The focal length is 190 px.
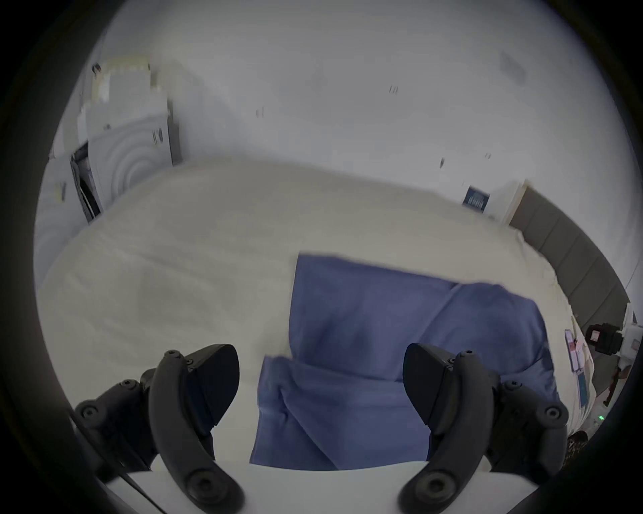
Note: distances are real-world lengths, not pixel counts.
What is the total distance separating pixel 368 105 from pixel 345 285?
866 mm

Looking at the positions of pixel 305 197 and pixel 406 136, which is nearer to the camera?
pixel 305 197

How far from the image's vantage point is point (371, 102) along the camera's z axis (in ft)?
2.204

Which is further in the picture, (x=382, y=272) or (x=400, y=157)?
(x=400, y=157)

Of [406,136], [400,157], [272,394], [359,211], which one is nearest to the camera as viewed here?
[272,394]

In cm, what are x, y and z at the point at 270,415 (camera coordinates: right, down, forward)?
(-5.7, 17.4, 15.7)

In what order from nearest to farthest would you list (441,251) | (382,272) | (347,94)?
(382,272) → (441,251) → (347,94)

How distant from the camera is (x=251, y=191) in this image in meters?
0.543

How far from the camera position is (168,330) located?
0.663 ft

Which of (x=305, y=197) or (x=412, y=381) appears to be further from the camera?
(x=305, y=197)

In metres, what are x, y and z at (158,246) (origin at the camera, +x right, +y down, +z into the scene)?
(-0.356, -0.025, 0.313)

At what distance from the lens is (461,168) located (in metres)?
0.766

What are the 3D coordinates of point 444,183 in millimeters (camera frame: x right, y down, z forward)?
(662, -405, 844)

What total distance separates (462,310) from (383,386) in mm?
224

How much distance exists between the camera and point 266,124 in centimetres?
80.3

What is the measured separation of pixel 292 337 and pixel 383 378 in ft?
0.427

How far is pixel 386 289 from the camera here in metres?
0.308

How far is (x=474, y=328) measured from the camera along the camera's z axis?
0.861 feet

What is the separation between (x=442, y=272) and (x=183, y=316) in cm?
50.2

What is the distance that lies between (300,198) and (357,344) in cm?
43.3

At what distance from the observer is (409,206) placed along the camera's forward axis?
0.628 metres

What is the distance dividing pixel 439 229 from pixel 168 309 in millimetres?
707

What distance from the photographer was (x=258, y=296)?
274 millimetres
